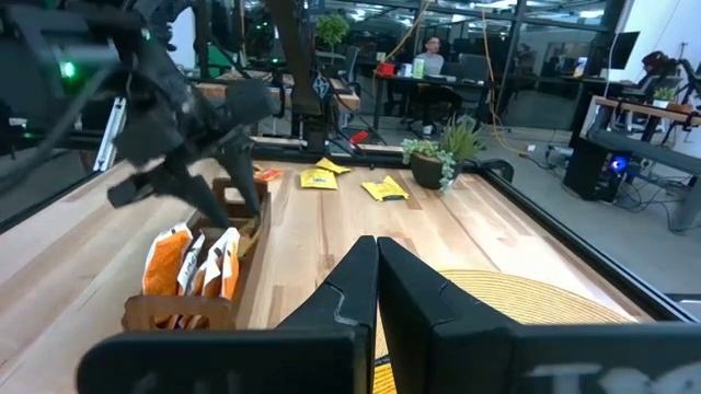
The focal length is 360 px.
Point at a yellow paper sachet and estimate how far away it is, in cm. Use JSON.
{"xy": [318, 178], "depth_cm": 65.3}
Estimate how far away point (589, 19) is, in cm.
404.9
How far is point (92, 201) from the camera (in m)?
0.507
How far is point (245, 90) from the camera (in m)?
0.322
